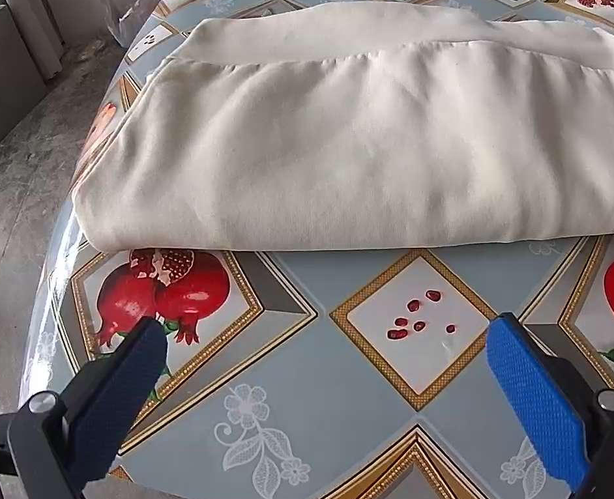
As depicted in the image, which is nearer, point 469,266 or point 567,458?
point 567,458

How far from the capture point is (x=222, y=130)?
0.236 m

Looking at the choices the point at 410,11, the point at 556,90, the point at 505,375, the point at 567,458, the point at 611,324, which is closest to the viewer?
the point at 567,458

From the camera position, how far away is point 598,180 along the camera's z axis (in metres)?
0.188

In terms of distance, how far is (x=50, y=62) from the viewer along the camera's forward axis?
3.869 ft

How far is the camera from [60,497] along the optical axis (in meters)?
0.047

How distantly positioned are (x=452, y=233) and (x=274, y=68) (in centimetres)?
17.5

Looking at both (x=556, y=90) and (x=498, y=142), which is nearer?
(x=498, y=142)

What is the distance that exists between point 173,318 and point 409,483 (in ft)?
0.488

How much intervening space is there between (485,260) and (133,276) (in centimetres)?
20.8

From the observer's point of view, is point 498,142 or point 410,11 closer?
point 498,142

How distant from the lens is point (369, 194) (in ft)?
0.653

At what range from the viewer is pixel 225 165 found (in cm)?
21.7

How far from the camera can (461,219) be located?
0.629ft

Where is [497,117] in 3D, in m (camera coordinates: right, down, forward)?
(0.110, -0.075, 0.204)

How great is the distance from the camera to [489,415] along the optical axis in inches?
6.63

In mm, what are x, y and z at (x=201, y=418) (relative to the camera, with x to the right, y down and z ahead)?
(-53, 85, 183)

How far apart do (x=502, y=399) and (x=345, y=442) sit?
0.259ft

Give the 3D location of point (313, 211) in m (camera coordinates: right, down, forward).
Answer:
(0.003, -0.019, 0.200)

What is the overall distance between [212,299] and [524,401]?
0.552ft

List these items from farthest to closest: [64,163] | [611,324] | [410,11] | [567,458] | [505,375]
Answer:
[64,163]
[410,11]
[611,324]
[505,375]
[567,458]

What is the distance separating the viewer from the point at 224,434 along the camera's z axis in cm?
17.9
